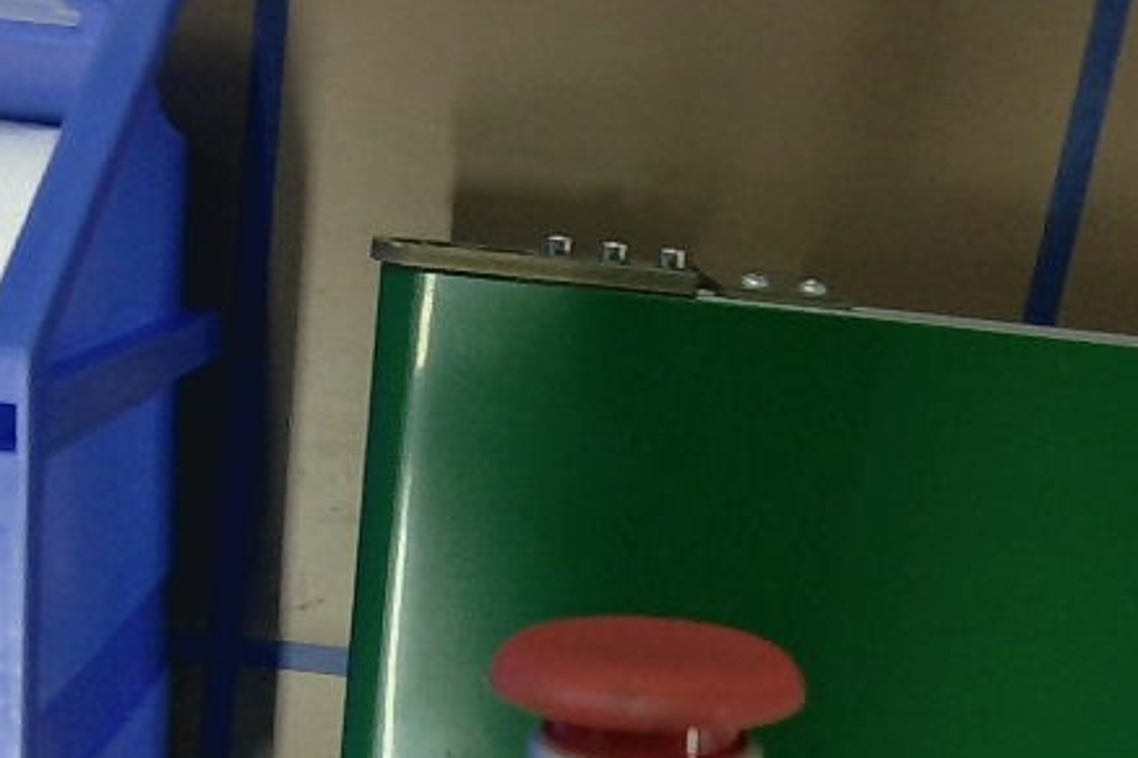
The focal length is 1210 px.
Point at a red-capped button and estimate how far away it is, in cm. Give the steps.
Location: (618, 673)
Opposite edges: (495, 657), (802, 694)
Size in pixels = √((802 − 495)² + (694 − 657)²) = 309 px
Physical size ≈ 4.4 cm
Depth = focal length × physical size ÷ size in pixels = 1210 × 4.4 ÷ 309 = 17.2 cm
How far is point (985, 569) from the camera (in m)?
0.31
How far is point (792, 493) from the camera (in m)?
0.31
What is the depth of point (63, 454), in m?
0.28
